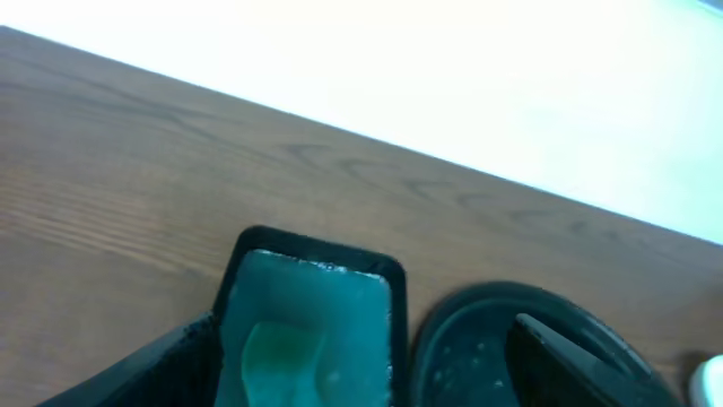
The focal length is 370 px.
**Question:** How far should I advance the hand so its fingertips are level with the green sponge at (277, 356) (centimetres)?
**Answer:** approximately 15.4 cm

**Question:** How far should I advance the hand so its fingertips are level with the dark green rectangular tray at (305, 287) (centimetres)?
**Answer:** approximately 24.6 cm

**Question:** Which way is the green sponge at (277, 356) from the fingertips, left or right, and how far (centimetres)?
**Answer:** 7.5 cm left

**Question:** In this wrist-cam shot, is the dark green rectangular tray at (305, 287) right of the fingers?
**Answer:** no

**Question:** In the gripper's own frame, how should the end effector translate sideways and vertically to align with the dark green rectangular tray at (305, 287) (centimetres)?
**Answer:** 6.4 cm left, 18.4 cm down

